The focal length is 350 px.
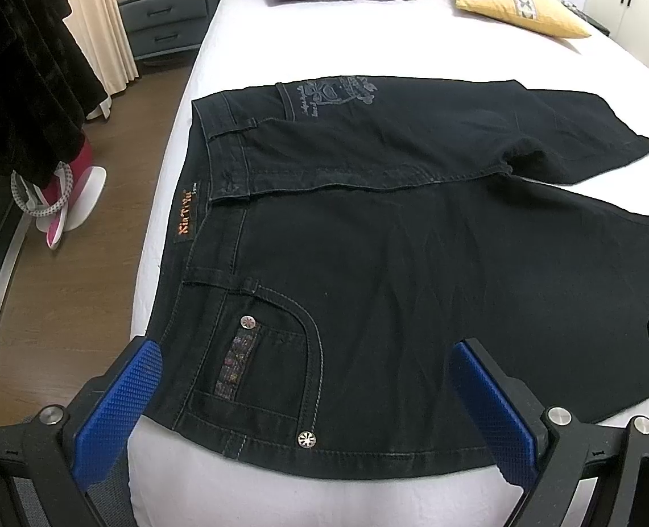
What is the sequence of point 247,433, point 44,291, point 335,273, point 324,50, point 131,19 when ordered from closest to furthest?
point 247,433 < point 335,273 < point 324,50 < point 44,291 < point 131,19

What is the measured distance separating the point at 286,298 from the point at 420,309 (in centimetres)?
10.1

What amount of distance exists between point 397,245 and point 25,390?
3.958 feet

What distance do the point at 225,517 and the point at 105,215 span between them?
1240mm

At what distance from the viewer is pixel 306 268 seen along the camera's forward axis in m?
0.27

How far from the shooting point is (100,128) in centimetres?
140.0

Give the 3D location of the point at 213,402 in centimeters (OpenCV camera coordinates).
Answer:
(-7.5, 9.6, 22.0)

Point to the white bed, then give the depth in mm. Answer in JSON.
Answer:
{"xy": [430, 62], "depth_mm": 583}

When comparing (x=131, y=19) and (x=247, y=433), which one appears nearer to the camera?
(x=247, y=433)

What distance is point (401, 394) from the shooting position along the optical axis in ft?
0.73

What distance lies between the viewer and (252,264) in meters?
0.27

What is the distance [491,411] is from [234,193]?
10.86 inches

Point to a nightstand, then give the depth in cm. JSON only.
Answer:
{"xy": [164, 16], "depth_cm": 129.5}

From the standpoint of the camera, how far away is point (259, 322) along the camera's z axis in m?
0.25

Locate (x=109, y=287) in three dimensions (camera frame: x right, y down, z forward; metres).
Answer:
(-0.686, 0.086, 0.980)

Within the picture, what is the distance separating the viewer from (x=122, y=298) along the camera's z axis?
964mm

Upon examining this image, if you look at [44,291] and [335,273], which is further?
[44,291]

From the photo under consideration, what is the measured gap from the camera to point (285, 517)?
0.663 feet

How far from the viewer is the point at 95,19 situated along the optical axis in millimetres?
1105
